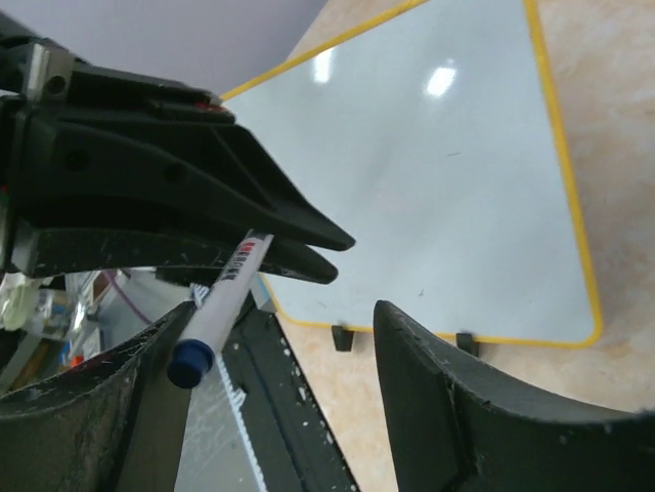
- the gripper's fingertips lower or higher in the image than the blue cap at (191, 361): higher
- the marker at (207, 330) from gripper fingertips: 0.039 metres
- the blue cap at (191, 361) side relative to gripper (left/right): left
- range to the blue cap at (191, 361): 0.109 metres
